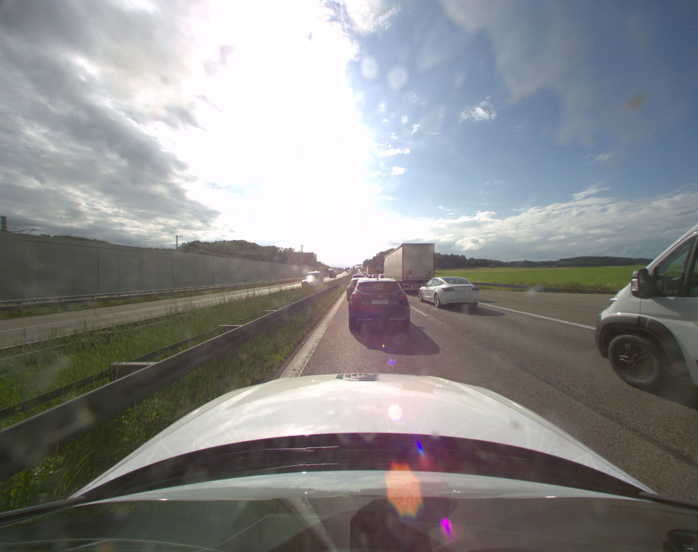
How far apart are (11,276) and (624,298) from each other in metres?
32.2

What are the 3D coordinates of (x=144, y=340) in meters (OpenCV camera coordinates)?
(-2.94, 0.92, 3.67)

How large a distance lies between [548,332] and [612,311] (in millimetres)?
3291

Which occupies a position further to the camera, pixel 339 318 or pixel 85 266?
pixel 85 266

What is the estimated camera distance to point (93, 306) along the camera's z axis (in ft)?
60.0

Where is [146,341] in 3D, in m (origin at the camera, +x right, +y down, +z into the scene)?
(-2.89, 0.92, 3.65)

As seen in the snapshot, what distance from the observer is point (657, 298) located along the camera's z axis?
322 cm

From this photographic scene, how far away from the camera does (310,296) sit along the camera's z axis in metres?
11.0

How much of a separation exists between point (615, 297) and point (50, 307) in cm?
2544

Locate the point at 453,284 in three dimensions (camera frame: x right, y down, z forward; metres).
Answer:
(4.44, 0.45, 11.62)

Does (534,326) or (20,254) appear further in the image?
(20,254)

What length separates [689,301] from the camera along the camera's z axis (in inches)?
114

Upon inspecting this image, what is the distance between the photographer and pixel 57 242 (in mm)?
21704

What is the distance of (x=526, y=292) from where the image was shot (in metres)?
22.2

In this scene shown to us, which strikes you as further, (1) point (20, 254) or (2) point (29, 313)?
(1) point (20, 254)

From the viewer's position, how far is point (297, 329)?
6781 mm

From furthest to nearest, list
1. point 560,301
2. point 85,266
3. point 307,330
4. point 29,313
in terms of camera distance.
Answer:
point 85,266
point 29,313
point 560,301
point 307,330

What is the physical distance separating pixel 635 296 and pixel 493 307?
9.27 m

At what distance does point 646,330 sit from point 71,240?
34.6m

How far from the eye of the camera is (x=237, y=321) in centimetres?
527

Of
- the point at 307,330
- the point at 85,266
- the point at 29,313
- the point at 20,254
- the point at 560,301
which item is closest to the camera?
the point at 307,330

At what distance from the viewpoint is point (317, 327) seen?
7735mm

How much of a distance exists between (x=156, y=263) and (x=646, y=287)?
133ft
